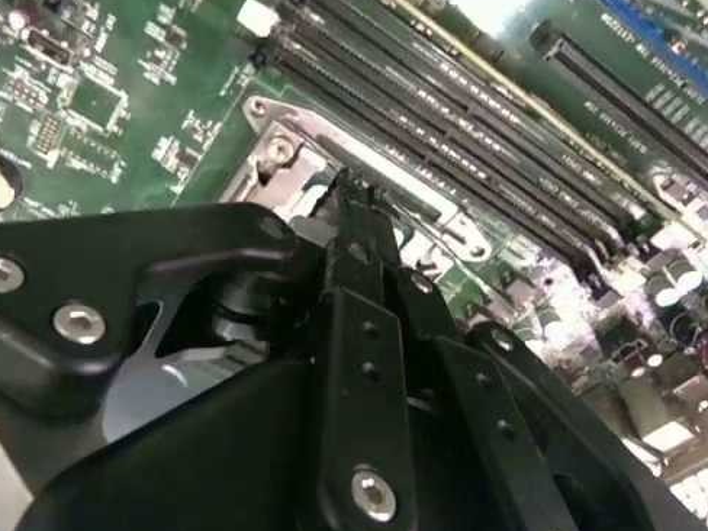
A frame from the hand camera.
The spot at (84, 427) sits 69 millimetres from the camera.
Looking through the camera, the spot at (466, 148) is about 188 millimetres away.
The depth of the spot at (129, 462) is 60 millimetres.
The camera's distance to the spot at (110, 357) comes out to 67 millimetres.
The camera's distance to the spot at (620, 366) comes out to 249 millimetres.
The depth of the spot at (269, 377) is 82 millimetres.
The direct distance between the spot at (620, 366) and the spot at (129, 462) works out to 232 millimetres.
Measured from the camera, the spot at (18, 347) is 62 millimetres away.
